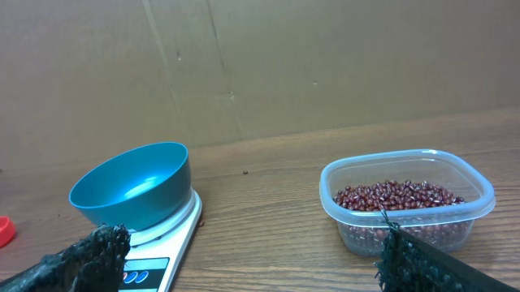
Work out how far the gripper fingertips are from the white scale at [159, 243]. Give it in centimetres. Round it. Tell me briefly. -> 30 cm, roughly.
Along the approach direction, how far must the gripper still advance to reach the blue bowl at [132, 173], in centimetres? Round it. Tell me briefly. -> About 31 cm along the axis.
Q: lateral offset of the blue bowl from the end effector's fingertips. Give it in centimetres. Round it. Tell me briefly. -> 22 cm left or so.
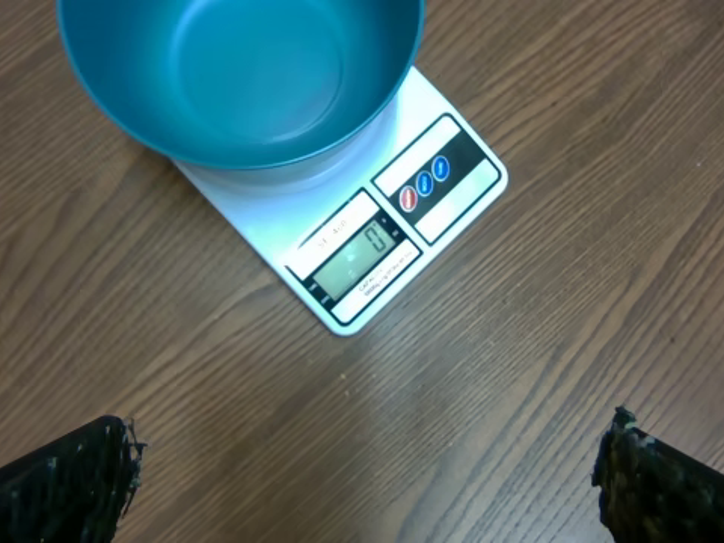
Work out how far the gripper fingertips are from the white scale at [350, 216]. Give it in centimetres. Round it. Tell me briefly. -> 22 cm, roughly.
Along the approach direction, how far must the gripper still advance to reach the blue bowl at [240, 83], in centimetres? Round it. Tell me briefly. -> About 23 cm along the axis.
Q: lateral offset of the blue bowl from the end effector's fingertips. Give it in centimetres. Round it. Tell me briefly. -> 8 cm left or so.
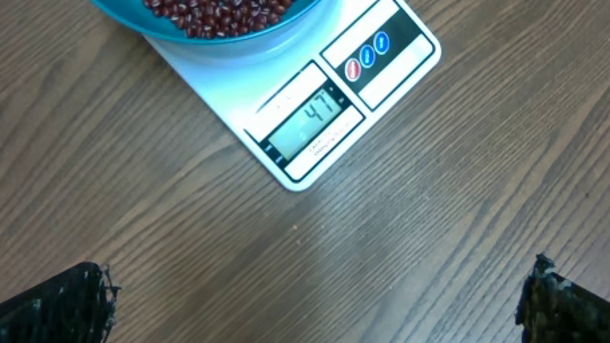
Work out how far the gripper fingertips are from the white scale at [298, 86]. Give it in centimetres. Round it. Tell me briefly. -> 21 cm, roughly.
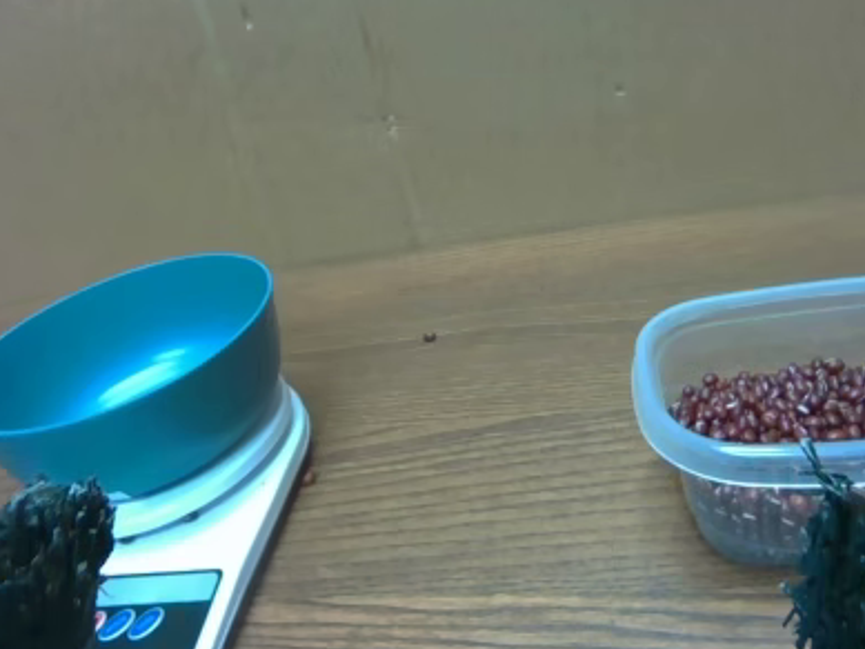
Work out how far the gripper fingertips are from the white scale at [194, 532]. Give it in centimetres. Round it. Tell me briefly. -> 30 cm, roughly.
